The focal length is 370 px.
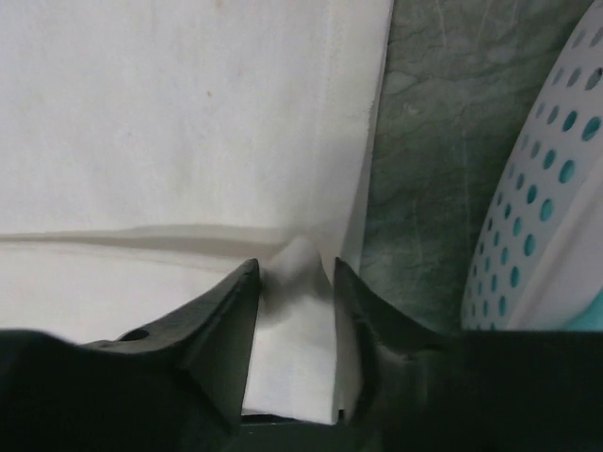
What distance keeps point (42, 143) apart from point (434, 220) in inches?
6.84

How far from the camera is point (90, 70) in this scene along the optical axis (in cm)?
14.2

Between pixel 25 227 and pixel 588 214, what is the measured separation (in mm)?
222

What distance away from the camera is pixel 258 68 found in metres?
0.14

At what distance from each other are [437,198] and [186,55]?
11.7 cm

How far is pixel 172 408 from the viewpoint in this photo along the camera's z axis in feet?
0.20

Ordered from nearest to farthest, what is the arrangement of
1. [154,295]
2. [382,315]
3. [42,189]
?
[382,315] → [42,189] → [154,295]

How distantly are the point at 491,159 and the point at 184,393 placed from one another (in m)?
0.14

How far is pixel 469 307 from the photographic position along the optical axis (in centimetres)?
15.6

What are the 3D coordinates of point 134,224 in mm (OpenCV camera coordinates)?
(-82, 0, 172)

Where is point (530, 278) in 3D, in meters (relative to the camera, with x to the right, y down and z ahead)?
(0.064, 0.016, 0.105)

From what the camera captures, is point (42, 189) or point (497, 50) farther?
point (42, 189)

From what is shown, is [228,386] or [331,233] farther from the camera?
[331,233]

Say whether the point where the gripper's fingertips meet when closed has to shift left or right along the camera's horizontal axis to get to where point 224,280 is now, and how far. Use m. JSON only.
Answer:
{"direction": "left", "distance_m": 0.022}

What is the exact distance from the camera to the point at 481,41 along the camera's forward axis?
0.13 m

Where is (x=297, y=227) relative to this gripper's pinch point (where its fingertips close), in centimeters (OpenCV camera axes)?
(0.0, -1.7, 1.8)

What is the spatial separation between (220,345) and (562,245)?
0.09m

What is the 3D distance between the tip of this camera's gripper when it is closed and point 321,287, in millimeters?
27

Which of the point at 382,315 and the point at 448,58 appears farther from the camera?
the point at 448,58

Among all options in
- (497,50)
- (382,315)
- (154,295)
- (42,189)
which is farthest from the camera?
(154,295)

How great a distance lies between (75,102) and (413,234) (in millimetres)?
153

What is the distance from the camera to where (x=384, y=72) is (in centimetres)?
13.7

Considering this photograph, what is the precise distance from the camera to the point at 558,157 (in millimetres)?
104

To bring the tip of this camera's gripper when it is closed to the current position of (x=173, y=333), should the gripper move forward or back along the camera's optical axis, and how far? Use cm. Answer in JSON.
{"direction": "back", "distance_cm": 7.2}

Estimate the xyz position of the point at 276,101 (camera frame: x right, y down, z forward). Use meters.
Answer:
(-0.013, -0.048, 0.144)

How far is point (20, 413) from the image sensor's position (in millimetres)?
33

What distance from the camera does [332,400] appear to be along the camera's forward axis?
0.21 metres
